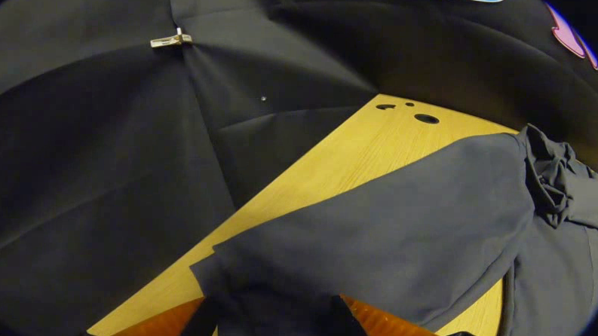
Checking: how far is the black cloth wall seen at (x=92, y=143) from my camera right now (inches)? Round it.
~14 in
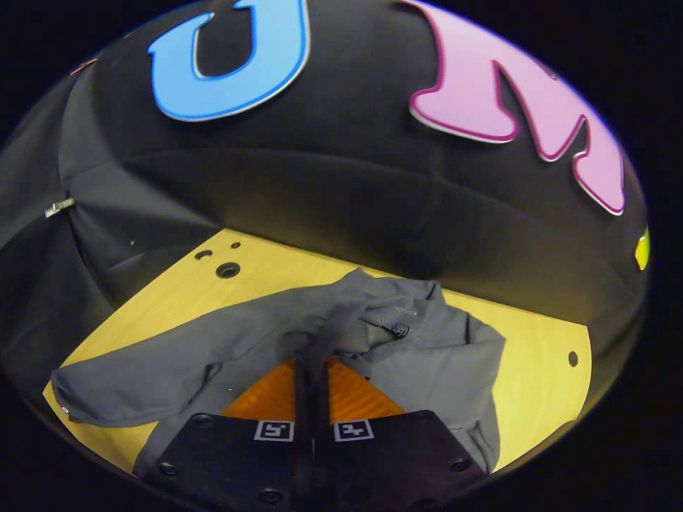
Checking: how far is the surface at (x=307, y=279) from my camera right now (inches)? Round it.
~18 in
